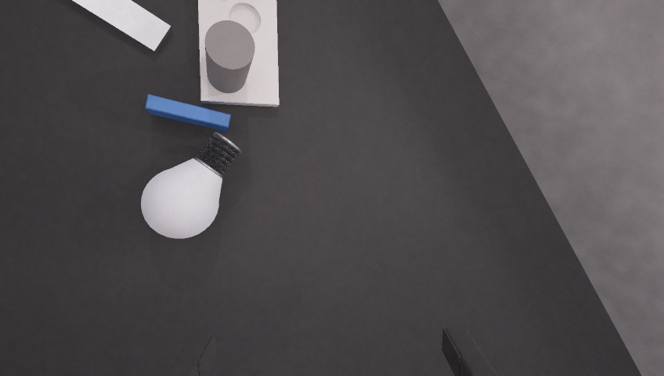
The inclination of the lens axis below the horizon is 71 degrees.
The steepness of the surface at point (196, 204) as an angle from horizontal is 27 degrees.
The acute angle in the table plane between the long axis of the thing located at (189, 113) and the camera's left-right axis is 11 degrees.
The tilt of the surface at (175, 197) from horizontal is 13 degrees.
